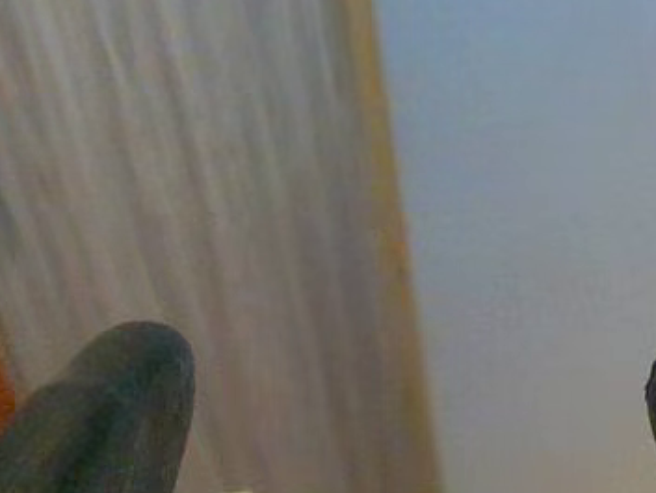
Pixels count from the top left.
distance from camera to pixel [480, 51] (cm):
58.4
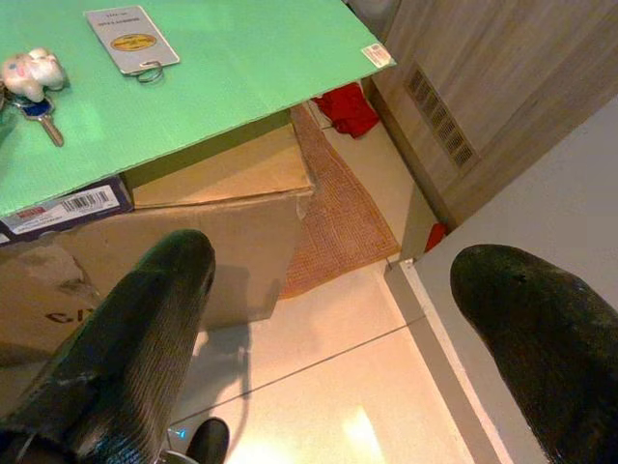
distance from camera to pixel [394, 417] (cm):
72.5
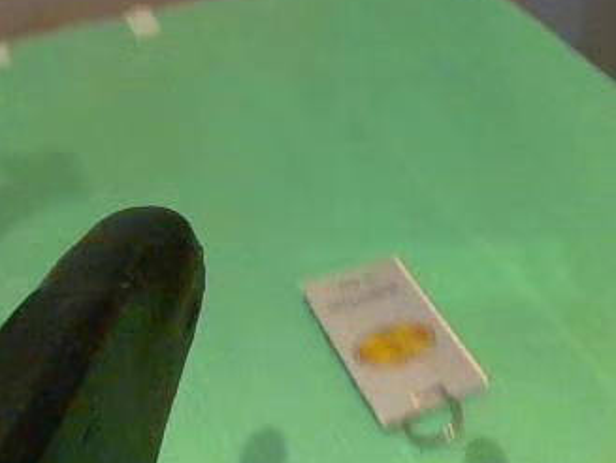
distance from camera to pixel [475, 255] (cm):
35.5
